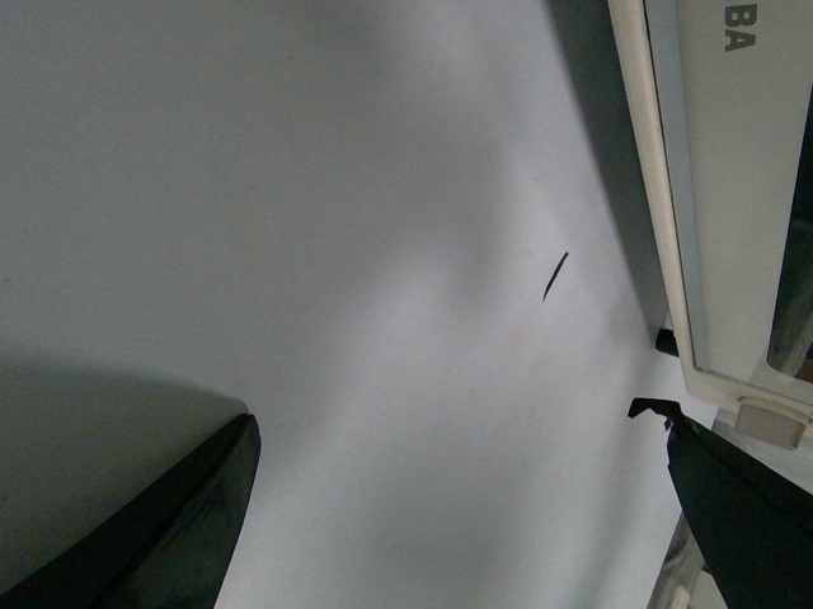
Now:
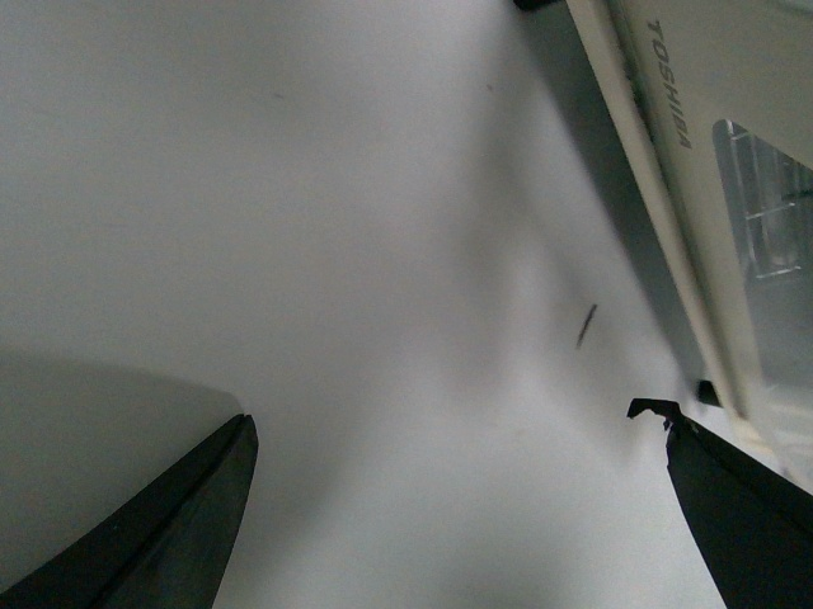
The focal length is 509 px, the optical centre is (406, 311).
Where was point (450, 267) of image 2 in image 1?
[410, 209]
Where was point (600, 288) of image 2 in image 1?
[576, 236]
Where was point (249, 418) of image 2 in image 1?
on the gripper
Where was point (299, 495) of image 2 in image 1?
hidden
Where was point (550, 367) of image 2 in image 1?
[514, 320]
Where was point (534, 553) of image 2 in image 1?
[478, 504]
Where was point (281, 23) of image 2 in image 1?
out of view
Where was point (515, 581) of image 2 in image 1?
[456, 532]
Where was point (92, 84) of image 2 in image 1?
out of view
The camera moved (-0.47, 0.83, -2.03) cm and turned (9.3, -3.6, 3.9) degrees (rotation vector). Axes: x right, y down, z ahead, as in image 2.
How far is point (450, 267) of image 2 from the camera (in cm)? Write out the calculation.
In image 1: (410, 209)
Lens distortion: small
Without the rotation = (410, 209) rotated by (-9.3, 3.6, -3.9) degrees = (438, 292)
Parallax in y = 292 - 267 = 25 px
Pixels from centre = 292 - 311 = -19 px
Depth = (focal length * move down - pixels from centre * move ahead) / parallax = (509 * 0.83 - (-19) * (-2.03)) / 25 = (422.47 - 38.57) / 25 = 383.9 / 25 = 15.4 cm
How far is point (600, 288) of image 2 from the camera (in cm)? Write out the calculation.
In image 1: (576, 236)
Lens distortion: small
Without the rotation = (576, 236) rotated by (-9.3, 3.6, -3.9) degrees = (607, 306)
Parallax in y = 306 - 288 = 18 px
Pixels from centre = 306 - 311 = -5 px
Depth = (focal length * move down - pixels from centre * move ahead) / parallax = (509 * 0.83 - (-5) * (-2.03)) / 18 = (422.47 - 10.15) / 18 = 412.32 / 18 = 22.9 cm
